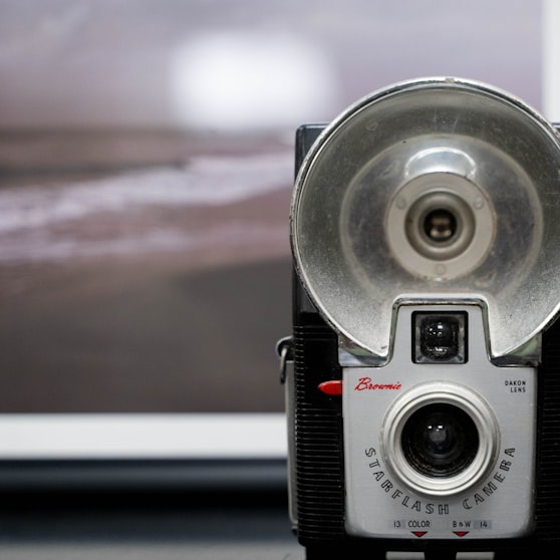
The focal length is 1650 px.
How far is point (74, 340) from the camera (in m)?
0.58
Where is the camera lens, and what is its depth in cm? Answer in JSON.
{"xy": [440, 441], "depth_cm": 45.9}
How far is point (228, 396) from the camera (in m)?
0.58
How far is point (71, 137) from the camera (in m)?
0.58
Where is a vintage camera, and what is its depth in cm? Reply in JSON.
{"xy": [441, 327], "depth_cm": 45.6}
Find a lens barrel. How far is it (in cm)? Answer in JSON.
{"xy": [441, 439], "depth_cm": 45.9}
